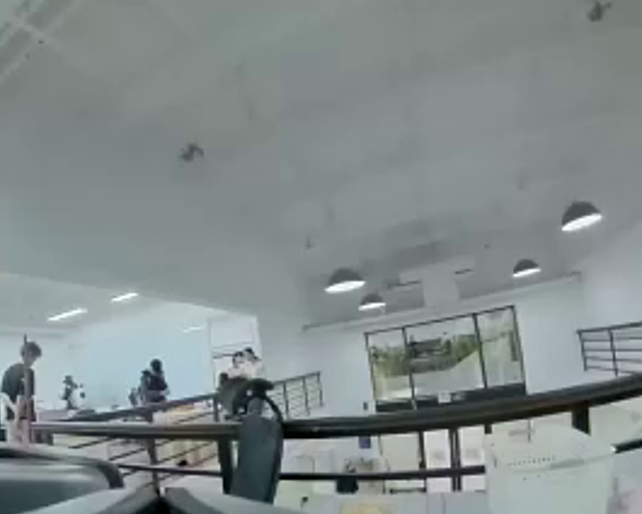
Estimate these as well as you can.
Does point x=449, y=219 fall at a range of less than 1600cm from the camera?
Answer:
yes
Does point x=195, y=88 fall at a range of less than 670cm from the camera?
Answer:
yes
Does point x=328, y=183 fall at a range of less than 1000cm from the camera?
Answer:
yes
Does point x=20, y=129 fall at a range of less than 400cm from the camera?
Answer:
yes
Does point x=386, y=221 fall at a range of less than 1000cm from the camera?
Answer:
yes
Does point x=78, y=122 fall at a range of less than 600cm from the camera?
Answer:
yes
